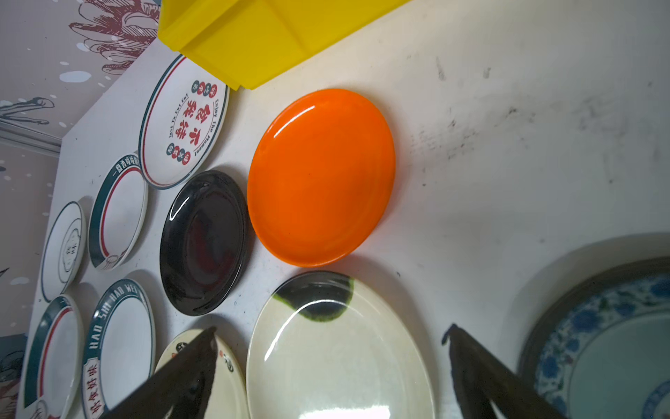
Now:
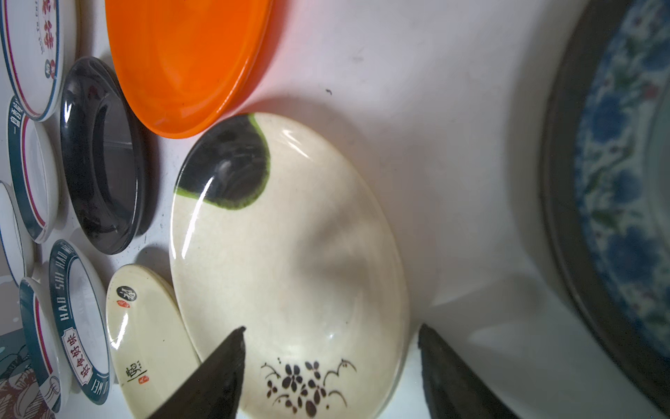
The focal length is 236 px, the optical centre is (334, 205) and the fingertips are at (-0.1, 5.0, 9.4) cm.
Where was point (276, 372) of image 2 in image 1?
out of view
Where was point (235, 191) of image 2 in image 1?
[315, 309]
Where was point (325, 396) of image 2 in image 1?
out of view
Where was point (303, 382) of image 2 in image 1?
out of view
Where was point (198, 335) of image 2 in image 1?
[255, 412]
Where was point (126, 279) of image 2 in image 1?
[189, 338]
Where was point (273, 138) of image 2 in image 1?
[357, 293]
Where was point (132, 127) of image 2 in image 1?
[240, 226]
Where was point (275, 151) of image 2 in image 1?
[355, 299]
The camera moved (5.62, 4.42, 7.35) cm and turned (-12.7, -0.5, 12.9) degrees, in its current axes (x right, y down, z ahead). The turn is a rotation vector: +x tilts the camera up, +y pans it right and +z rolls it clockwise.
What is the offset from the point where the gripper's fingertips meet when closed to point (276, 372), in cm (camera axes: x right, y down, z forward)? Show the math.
Match in image 1: out of view, so can't triangulate
Depth by eye ≈ 12.9 cm
Right of the camera ≈ -3.1 cm
Down from the camera ≈ 8.5 cm
Offset = (right, down, depth) − fingertips = (-3.1, 8.5, 12.9) − (-0.1, 5.0, 9.4) = (-3.0, 3.5, 3.5) cm
Between the fingers? no
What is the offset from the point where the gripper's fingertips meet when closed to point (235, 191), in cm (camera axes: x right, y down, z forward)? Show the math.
Match in image 1: (315, 309)
Lens distortion: small
Without the rotation = (315, 309) rotated by (12.7, 0.5, -12.9) degrees = (335, 253)
Shift in x = 335 − 235 = 100 px
Pixels from centre = 335 − 334 = 1 px
Depth = (focal length × move right − pixels from centre × move ahead) ÷ shift = (236 × 5.62 − 1 × 7.35) ÷ 100 = (1326.32 − 7.35) ÷ 100 = 1318.97 ÷ 100 = 13.2 cm
Right of the camera = (x − centre x) × depth ÷ focal length = (235 − 334) × 13.2 ÷ 236 = -5.5 cm
Down from the camera = (y − centre y) × depth ÷ focal length = (191 − 205) × 13.2 ÷ 236 = -0.8 cm
Offset = (right, down, depth) − fingertips = (-5.5, -0.8, 13.2) − (-0.1, 5.0, 9.4) = (-5.4, -5.8, 3.8) cm
Between the fingers? no
